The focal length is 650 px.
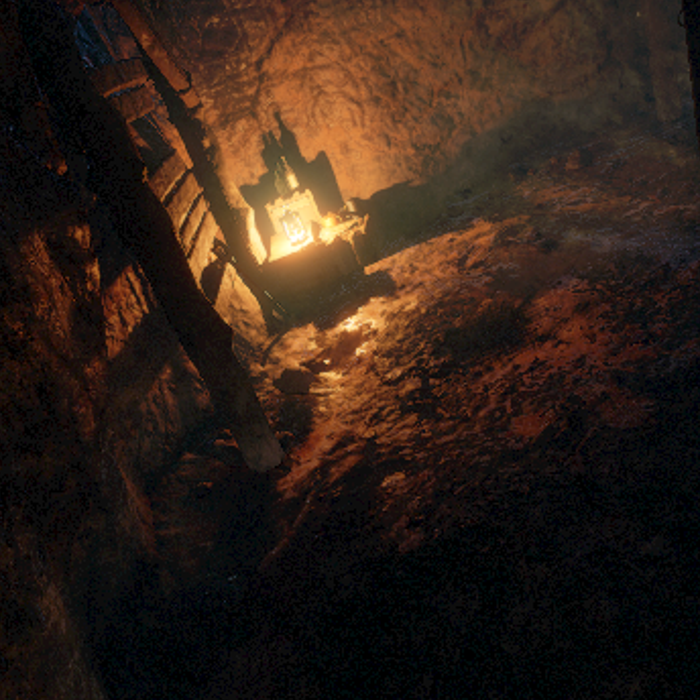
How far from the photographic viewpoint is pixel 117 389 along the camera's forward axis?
5.32 metres

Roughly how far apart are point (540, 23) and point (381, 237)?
355 cm

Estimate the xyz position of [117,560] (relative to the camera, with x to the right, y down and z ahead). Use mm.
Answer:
(-1636, 1468, 4452)

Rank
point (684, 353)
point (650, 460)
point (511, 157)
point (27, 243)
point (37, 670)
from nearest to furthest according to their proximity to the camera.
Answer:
point (37, 670), point (27, 243), point (650, 460), point (684, 353), point (511, 157)

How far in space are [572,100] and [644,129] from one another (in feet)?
3.44

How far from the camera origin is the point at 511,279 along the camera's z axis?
6.53 metres

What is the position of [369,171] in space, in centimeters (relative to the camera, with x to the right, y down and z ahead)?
(24, -253, 921)

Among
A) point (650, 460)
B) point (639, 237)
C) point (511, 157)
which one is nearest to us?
point (650, 460)

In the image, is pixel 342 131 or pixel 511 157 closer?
pixel 342 131

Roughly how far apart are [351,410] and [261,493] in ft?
3.72

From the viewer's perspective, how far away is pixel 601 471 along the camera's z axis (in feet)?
13.8

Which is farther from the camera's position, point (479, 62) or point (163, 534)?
point (479, 62)

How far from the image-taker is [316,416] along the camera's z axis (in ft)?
19.4

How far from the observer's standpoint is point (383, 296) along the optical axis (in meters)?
7.09

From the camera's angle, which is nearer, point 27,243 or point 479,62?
point 27,243

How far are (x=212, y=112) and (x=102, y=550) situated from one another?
659 centimetres

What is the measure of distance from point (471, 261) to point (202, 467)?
3.64m

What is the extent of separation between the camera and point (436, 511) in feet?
13.8

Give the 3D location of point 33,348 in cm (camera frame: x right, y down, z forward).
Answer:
(-186, 0, 364)

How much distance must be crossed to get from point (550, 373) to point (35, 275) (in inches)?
151

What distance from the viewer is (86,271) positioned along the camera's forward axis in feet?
14.5

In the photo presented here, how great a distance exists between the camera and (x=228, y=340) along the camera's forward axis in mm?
4958

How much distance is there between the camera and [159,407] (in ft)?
19.1
